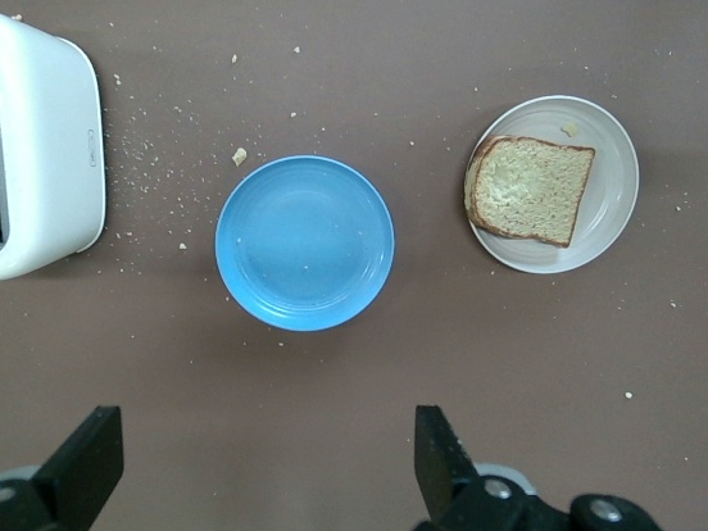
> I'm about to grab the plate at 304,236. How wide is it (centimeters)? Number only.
19.8
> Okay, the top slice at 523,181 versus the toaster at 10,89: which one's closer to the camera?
toaster
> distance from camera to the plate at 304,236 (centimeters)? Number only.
56.7
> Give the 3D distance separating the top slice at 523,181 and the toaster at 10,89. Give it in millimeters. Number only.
492
